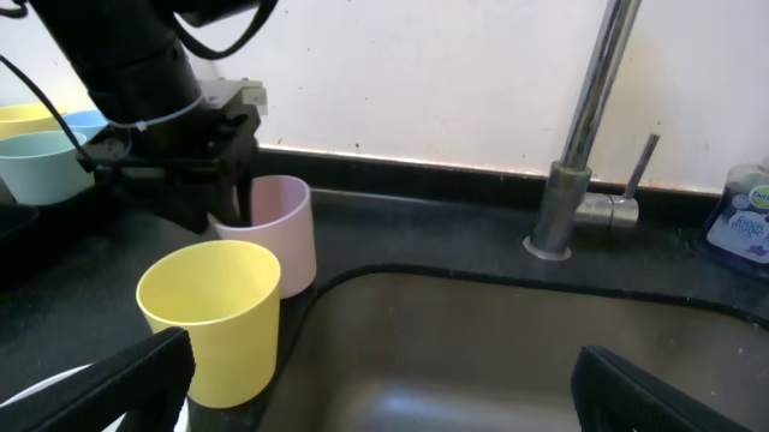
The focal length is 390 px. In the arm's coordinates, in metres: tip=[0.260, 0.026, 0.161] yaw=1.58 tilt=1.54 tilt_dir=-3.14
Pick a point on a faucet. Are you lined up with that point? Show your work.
Faucet: at (584, 130)
Going straight down, the gripper lands: below the image
Gap right in the image ≈ 0.182 m
Gap up in the image ≈ 0.287 m
Image right, in the arm's axes = (cos(yaw), sin(yaw)) = (cos(1.58), sin(1.58)) = (-0.009, 1.000)
Image up, in the arm's axes = (-sin(yaw), cos(yaw)) = (-1.000, -0.009)
Move = gap right · image right + gap up · image up = 0.182 · (-0.009, 1.000) + 0.287 · (-1.000, -0.009) = (-0.289, 0.179) m
Goal = tip + move = (0.260, 0.026) + (-0.289, 0.179) = (-0.029, 0.205) m
Length of the move = √((-0.289)² + 0.179²) = 0.340 m
Lined up (within 0.02 m)? 0.340 ≥ 0.02, so no
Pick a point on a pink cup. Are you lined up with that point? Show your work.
Pink cup: at (282, 228)
Going straight down, the gripper lands: below the image
Gap right in the image ≈ -0.074 m
Gap up in the image ≈ 0.180 m
Image right, in the arm's axes = (cos(yaw), sin(yaw)) = (cos(1.58), sin(1.58)) = (-0.009, 1.000)
Image up, in the arm's axes = (-sin(yaw), cos(yaw)) = (-1.000, -0.009)
Move = gap right · image right + gap up · image up = -0.074 · (-0.009, 1.000) + 0.180 · (-1.000, -0.009) = (-0.179, -0.076) m
Goal = tip + move = (0.260, 0.026) + (-0.179, -0.076) = (0.081, -0.050) m
Length of the move = √((-0.179)² + (-0.076)²) = 0.194 m
Lined up (within 0.02 m)? 0.194 ≥ 0.02, so no
